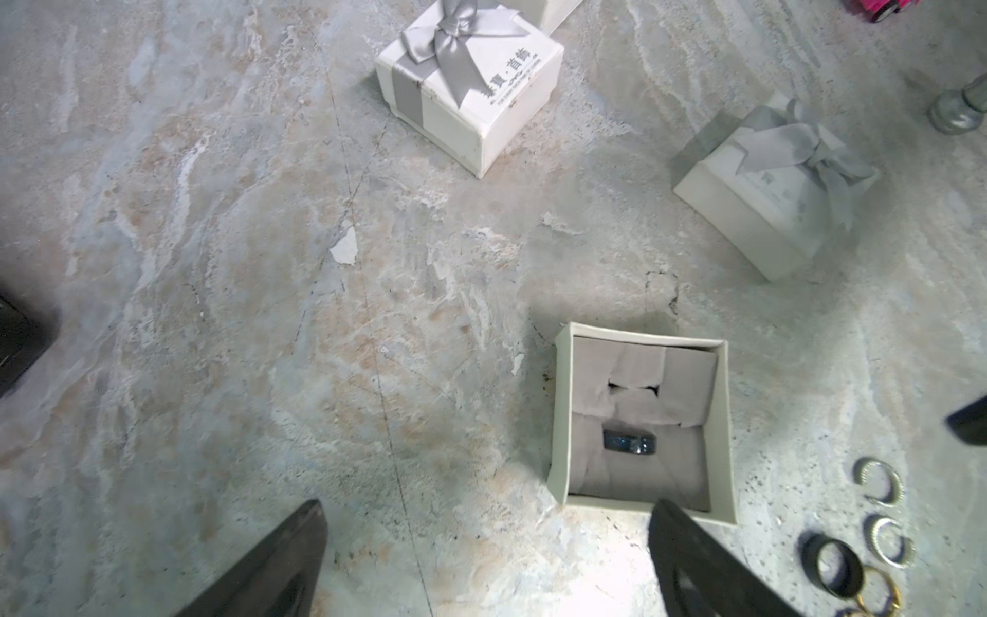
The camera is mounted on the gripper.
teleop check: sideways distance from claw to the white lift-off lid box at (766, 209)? Right 5.7 inches
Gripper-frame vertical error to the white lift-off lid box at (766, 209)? Up 2.1 inches
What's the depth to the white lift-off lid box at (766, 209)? 7.1 inches
